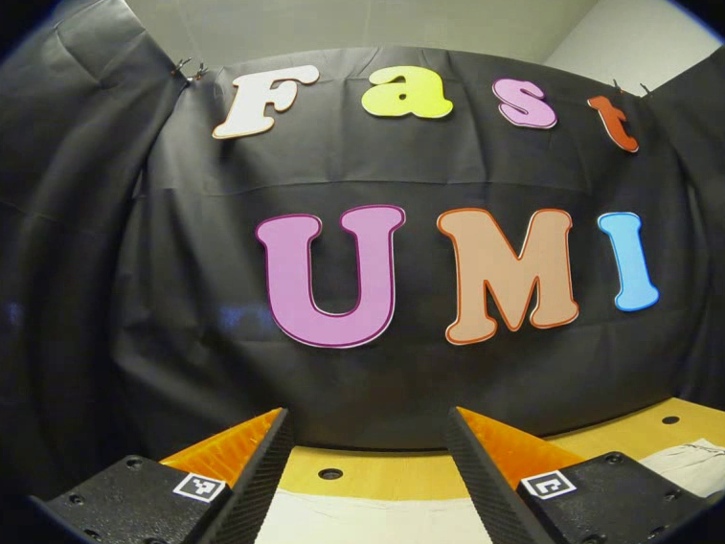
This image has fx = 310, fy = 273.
The surface at 396,153 has a depth from the camera of 61.1 cm.
The camera's distance to the surface at 598,270 comes out to 56.0 cm.
The camera is separated from the surface at 373,456 by 59.4 cm.
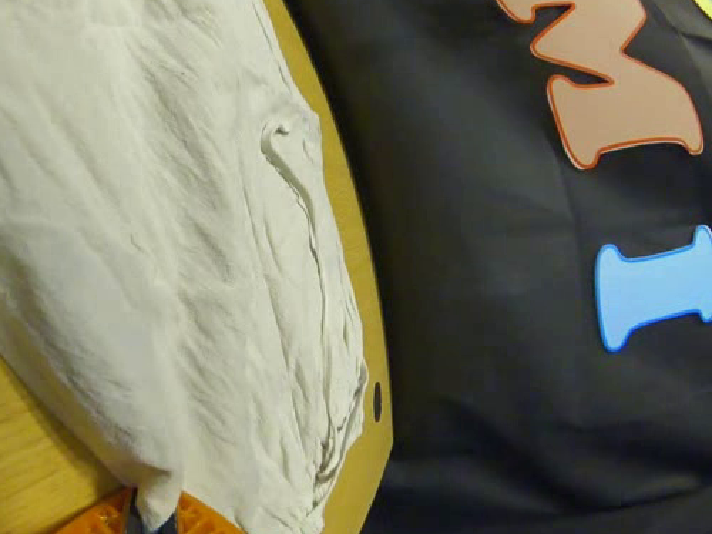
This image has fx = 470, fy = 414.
The surface at 194,22 has a depth from the camera of 16.2 cm.
The camera's distance to the surface at 98,308 comes out to 9.5 cm.
The camera is separated from the surface at 154,141 by 13.8 cm.
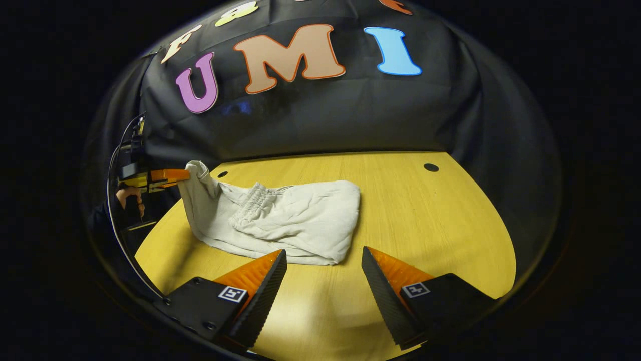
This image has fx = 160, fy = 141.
The surface at 221,225 has a depth from the camera of 35.8 cm.
The camera's distance to the surface at 243,126 comes out to 55.7 cm.
The camera is separated from the surface at 190,182 by 30.5 cm.
